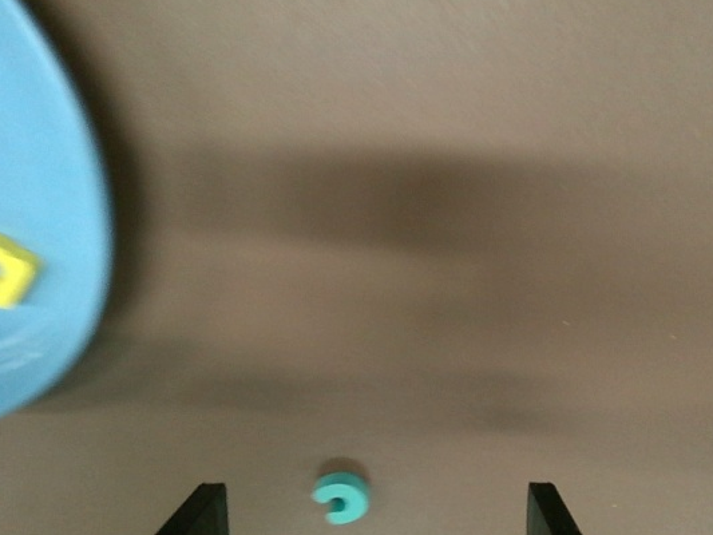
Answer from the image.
The displacement from the fingertips to the blue plate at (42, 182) in the end-effector frame is five inches to the left, four inches up and one inch forward.
